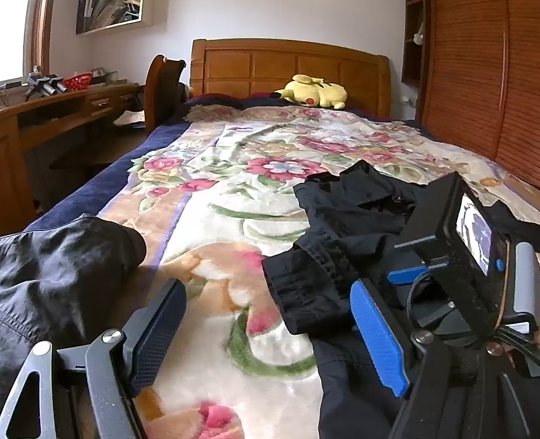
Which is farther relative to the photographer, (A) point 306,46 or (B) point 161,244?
(A) point 306,46

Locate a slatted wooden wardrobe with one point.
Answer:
(535, 66)

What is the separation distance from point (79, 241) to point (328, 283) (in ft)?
0.80

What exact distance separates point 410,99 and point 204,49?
157.6 cm

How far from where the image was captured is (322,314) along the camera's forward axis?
0.23 m

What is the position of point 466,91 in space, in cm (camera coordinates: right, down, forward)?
(104.1, -67.2, 101.6)

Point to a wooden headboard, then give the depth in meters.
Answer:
(291, 64), 1.554 meters

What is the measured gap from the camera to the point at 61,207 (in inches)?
15.95

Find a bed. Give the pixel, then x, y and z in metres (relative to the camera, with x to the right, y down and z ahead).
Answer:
[231, 253], at (-0.049, 0.044, 0.339)

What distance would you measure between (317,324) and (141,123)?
1352 mm

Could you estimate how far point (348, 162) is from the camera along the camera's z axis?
0.74 m

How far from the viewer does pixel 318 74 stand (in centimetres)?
158.6

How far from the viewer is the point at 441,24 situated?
1.05m

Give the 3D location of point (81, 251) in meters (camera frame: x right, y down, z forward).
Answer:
(-0.169, 0.029, 0.198)

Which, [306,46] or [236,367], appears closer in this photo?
[236,367]

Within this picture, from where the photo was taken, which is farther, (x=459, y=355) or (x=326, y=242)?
(x=326, y=242)

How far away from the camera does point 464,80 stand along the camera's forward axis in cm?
100.8

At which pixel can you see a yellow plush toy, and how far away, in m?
(311, 90), 1.443 m

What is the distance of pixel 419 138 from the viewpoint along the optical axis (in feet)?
3.78

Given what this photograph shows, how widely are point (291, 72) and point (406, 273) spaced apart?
1.67 m

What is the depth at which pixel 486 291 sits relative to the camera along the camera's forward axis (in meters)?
0.11
